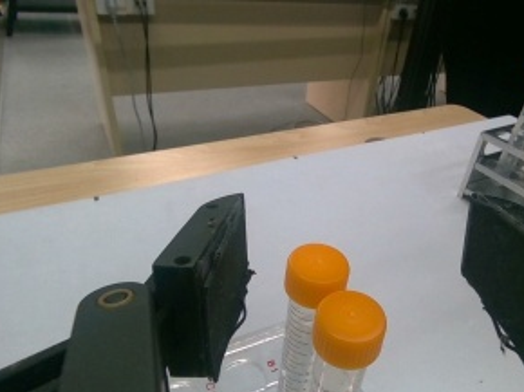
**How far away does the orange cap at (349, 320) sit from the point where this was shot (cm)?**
11.0 centimeters

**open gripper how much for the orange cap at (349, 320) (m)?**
0.019 meters

